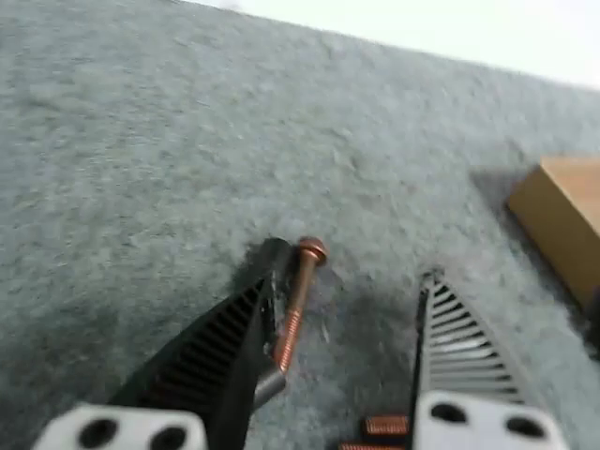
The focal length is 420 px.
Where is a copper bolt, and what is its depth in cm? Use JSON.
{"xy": [313, 253], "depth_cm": 22.2}
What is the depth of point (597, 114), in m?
0.454
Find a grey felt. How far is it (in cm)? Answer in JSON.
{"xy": [175, 133], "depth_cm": 26.9}
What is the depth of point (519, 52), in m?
0.456
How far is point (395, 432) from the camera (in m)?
0.177
